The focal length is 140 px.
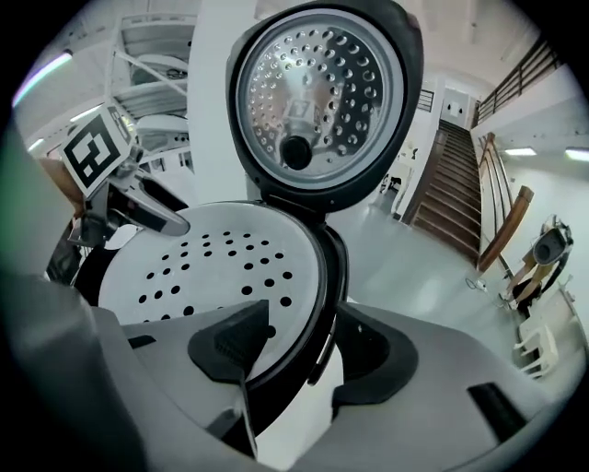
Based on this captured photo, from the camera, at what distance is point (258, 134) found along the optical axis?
0.183 meters

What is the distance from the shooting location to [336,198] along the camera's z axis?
0.162m

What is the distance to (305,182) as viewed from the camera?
184mm

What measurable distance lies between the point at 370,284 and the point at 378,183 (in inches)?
46.58

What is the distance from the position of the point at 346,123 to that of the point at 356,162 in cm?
4.4

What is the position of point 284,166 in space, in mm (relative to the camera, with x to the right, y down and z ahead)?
(-26, -101, 192)

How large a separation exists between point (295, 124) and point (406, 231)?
205.4 centimetres

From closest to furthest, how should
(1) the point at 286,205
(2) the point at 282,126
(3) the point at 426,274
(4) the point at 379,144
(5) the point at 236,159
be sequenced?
(4) the point at 379,144 < (2) the point at 282,126 < (1) the point at 286,205 < (5) the point at 236,159 < (3) the point at 426,274

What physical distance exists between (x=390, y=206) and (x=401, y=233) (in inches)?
29.02

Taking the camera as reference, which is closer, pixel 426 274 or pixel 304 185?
pixel 304 185

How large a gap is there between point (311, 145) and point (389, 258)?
1.494 meters

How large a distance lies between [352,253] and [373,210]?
1050mm

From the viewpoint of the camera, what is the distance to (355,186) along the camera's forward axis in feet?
0.459

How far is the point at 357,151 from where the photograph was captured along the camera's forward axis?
0.128m

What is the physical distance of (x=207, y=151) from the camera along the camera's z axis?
0.534 m

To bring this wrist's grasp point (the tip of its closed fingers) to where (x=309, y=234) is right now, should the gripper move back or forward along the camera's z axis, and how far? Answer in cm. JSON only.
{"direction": "forward", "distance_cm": 3.2}

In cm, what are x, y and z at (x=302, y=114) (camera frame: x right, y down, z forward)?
(0.0, -14.5, 13.6)

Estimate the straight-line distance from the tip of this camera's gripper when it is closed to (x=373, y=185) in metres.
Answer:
0.131

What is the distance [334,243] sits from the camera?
0.480 ft

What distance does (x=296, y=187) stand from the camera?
0.195 m

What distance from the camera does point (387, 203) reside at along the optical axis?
2207 millimetres

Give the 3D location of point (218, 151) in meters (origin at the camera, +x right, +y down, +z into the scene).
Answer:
(-0.419, -0.418, 0.573)

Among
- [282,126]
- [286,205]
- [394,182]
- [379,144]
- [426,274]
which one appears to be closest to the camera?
[379,144]

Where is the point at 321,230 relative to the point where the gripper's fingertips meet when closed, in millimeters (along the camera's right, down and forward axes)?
(29, -58, 48)

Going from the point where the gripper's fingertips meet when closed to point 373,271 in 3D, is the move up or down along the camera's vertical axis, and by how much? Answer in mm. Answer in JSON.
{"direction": "down", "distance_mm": 284}

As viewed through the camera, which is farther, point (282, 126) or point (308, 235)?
point (282, 126)

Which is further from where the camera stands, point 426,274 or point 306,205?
point 426,274
